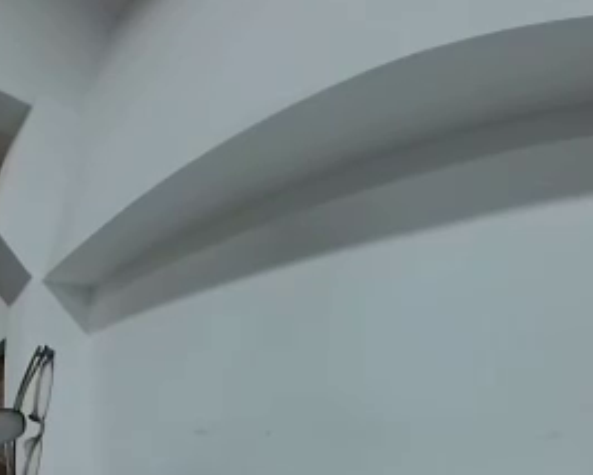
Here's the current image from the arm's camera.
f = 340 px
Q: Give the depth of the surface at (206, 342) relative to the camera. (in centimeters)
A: 67.1
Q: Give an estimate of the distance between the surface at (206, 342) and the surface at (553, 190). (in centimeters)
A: 67.1
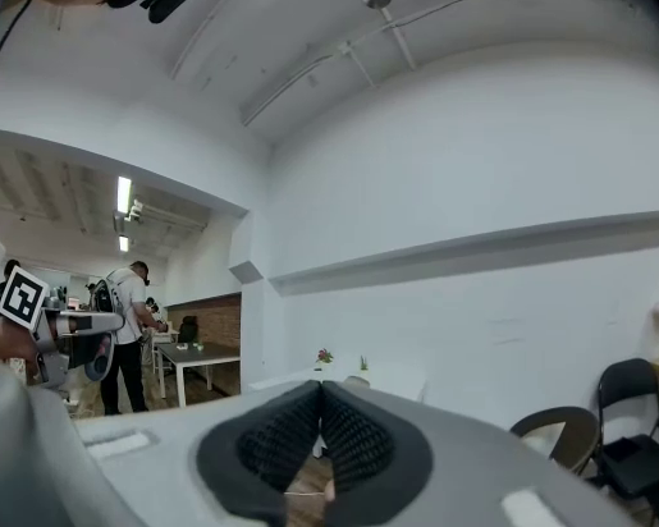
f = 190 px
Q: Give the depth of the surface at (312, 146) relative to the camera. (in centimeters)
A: 176.7
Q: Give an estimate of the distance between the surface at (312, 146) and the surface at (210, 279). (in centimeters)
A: 238.3
